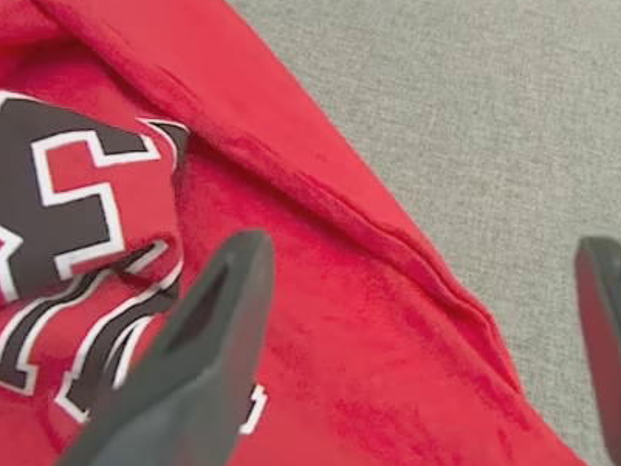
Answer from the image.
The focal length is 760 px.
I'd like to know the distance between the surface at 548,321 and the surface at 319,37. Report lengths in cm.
15.0 centimetres
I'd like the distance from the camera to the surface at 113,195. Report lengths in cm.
20.3 centimetres
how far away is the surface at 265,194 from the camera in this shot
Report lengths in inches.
9.6 inches
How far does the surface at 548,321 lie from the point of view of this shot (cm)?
23.0 centimetres
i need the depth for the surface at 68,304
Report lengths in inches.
7.8 inches
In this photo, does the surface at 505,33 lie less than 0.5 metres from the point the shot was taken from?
yes
